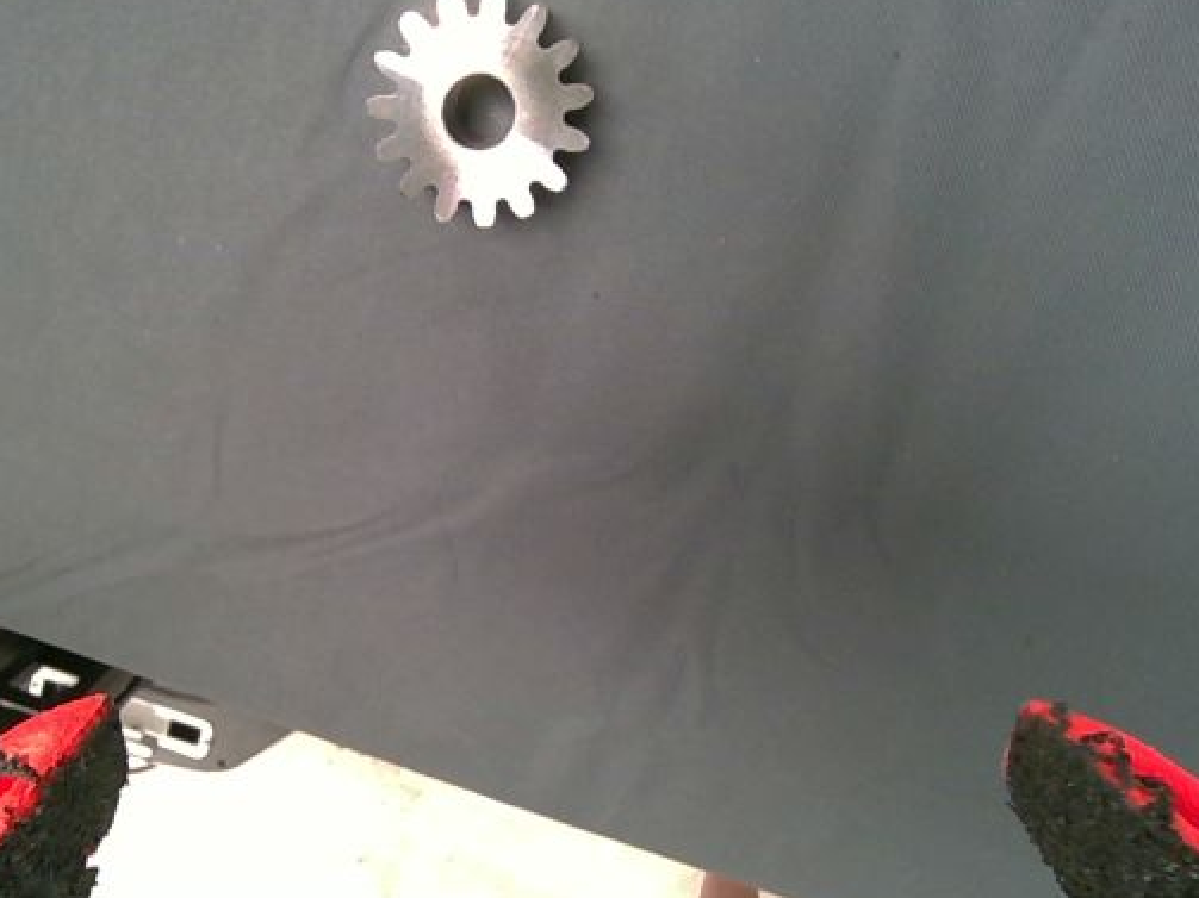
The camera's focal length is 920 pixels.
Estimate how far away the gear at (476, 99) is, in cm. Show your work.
Actual span ~ 4.4 cm
Edges: (411, 12), (540, 183)
Span in pixels = sqrt((540 - 411)**2 + (183 - 12)**2) = 214 px
Depth = focal length * actual span / span in pixels = 920 * 4.4 / 214 = 18.9 cm
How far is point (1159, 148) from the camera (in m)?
0.21
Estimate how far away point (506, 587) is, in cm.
29.0
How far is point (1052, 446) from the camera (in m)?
0.25
